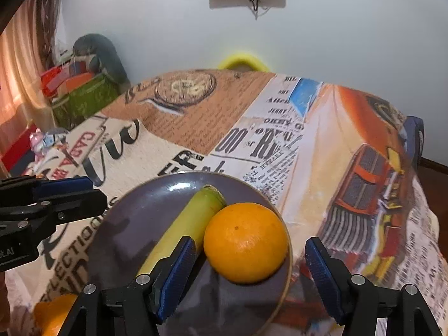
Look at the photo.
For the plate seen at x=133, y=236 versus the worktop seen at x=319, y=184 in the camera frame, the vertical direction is down.
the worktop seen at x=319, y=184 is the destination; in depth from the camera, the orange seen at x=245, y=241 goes farther
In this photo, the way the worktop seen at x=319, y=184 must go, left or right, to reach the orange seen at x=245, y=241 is left.
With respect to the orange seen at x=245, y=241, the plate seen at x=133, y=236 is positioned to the left in the frame.
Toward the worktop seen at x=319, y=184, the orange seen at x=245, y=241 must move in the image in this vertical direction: up.
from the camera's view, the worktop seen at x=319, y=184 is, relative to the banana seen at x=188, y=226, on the right.
